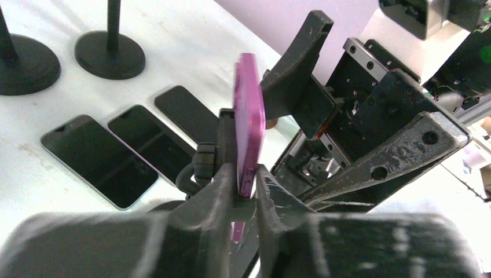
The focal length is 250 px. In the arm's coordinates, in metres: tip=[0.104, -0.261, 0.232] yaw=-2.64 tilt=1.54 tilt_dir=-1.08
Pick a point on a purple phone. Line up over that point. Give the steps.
Purple phone: pixel (248, 92)
Where the gripper would land: (170, 252)
Gap right in the image ≈ -0.018 m (measured parallel to the ground, though from here the point appears right of the landing spot)
Gap up in the image ≈ 0.012 m
Image right, in the arm's axes = (cos(yaw), sin(yaw)) = (cos(-2.64), sin(-2.64)) = (-0.877, -0.481)
Image up, in the arm's axes = (-sin(yaw), cos(yaw)) = (0.481, -0.877)
Move = gap right · image right + gap up · image up = -0.018 · (-0.877, -0.481) + 0.012 · (0.481, -0.877) = (0.022, -0.002) m
Goal = tip + move = (0.104, -0.261) + (0.022, -0.002) = (0.126, -0.263) m
Length of the move = √(0.022² + (-0.002)²) = 0.022 m
Already lined up (within 0.02 m)? 0.022 ≥ 0.02, so no
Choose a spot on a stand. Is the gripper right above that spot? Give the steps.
Stand: pixel (109, 55)
Where the gripper would land: (170, 252)
Gap right in the image ≈ -0.164 m
Gap up in the image ≈ 0.302 m
Image right, in the arm's axes = (cos(yaw), sin(yaw)) = (cos(-2.64), sin(-2.64)) = (-0.877, -0.481)
Image up, in the arm's axes = (-sin(yaw), cos(yaw)) = (0.481, -0.877)
Move = gap right · image right + gap up · image up = -0.164 · (-0.877, -0.481) + 0.302 · (0.481, -0.877) = (0.289, -0.186) m
Goal = tip + move = (0.104, -0.261) + (0.289, -0.186) = (0.393, -0.447) m
Length of the move = √(0.289² + (-0.186)²) = 0.344 m
Lined up (within 0.02 m)? 0.344 ≥ 0.02, so no
